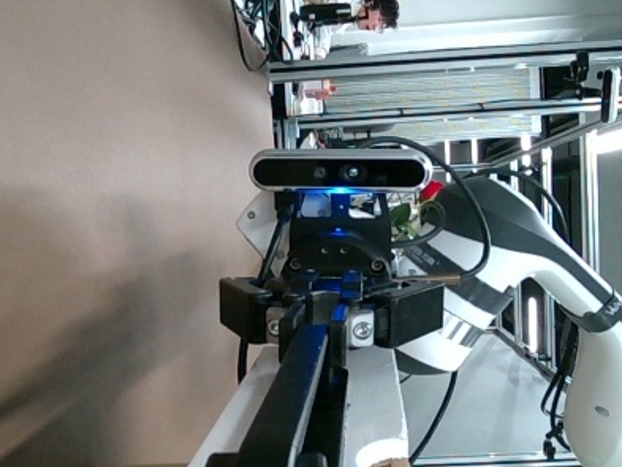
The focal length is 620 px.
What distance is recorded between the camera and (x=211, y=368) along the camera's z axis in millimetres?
738

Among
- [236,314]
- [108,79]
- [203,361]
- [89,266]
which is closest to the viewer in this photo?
[236,314]

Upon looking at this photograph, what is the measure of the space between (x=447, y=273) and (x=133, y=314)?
272 mm

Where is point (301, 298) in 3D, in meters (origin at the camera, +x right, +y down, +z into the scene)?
(-0.004, 0.029, 0.270)

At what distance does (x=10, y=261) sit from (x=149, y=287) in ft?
0.71

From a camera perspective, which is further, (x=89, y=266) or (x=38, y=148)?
(x=89, y=266)

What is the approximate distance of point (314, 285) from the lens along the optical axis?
291mm

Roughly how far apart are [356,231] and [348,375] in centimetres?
9.7

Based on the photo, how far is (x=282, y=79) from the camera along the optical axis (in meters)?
1.40

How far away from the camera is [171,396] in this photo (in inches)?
22.71

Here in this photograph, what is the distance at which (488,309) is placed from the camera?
53.6 centimetres

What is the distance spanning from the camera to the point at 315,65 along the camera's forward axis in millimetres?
1380

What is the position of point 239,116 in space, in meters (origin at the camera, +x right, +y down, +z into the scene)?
(-0.117, -0.191, 1.011)

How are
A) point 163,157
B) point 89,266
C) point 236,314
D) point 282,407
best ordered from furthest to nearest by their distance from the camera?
point 163,157 → point 89,266 → point 236,314 → point 282,407

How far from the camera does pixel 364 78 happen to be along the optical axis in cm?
140.0

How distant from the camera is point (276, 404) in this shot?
0.16 m

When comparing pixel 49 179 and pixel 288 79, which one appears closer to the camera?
pixel 49 179

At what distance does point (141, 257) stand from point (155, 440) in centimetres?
16.3

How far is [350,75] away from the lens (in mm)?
1394

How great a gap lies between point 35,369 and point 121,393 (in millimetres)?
128

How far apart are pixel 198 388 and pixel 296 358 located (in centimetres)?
51.2

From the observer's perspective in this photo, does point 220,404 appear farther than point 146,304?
Yes

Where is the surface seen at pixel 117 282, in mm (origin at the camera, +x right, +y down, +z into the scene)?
(-147, 38, 465)
